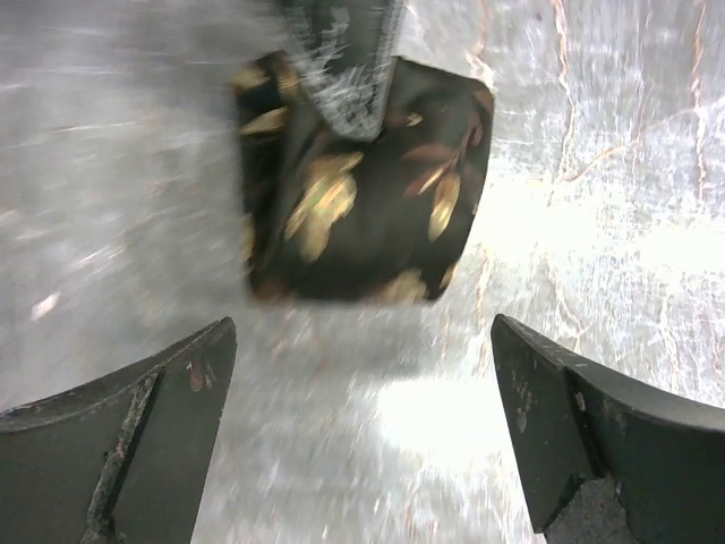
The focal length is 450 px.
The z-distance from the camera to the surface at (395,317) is 7.9in.
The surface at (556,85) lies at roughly 8.1in from the camera.
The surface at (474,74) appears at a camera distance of 7.9in.
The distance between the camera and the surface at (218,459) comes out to 7.6in.
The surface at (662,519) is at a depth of 2.6in.
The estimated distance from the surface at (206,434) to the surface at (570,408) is 3.7in.
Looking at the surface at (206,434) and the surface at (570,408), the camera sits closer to the surface at (570,408).
